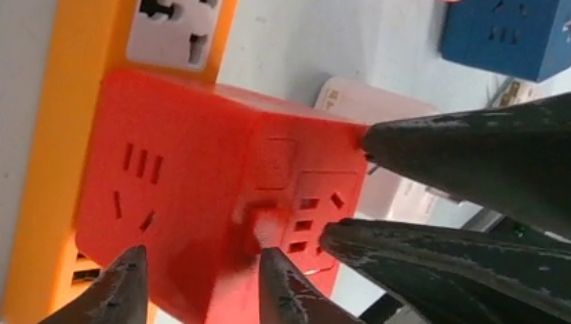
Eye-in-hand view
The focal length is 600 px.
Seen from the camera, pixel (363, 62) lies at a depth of 326 mm.
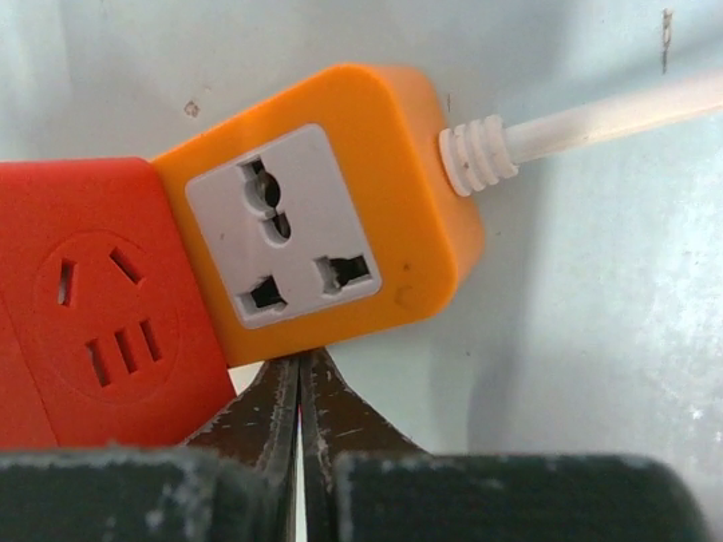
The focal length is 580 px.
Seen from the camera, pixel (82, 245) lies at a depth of 92 mm.
